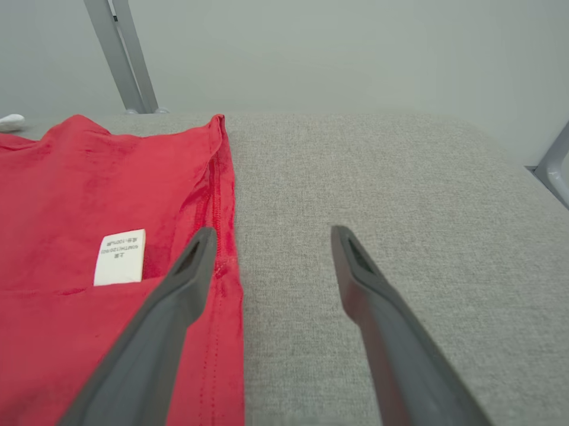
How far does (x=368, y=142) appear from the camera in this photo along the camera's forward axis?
0.30 metres

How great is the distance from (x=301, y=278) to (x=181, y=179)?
127 mm

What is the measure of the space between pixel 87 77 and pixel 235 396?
71.1 cm

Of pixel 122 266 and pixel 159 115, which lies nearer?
pixel 122 266

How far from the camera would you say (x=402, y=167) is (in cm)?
27.3

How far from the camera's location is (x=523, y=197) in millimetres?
259

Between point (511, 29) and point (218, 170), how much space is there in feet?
2.12

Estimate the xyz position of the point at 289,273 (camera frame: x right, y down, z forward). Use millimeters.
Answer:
(3, 38, 183)

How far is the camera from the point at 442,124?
1.157 feet

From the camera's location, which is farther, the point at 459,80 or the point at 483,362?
the point at 459,80

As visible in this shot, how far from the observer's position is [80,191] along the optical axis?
210mm

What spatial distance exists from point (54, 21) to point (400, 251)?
714 mm

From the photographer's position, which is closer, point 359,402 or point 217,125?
point 359,402

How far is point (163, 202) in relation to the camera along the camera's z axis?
211mm

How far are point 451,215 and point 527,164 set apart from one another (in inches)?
29.89

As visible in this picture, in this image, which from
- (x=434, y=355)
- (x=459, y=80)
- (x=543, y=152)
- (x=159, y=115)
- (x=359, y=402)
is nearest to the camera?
(x=434, y=355)

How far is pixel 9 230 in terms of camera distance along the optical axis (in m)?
0.18

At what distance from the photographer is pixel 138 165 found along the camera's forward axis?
248 millimetres

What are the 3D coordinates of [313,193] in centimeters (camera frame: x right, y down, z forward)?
(2.4, -1.6, 23.9)

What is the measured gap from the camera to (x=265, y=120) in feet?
1.09

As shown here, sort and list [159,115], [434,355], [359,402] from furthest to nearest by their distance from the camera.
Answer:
[159,115], [359,402], [434,355]

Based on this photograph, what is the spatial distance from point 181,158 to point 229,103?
428 mm

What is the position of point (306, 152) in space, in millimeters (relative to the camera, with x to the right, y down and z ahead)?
(21, -57, 282)
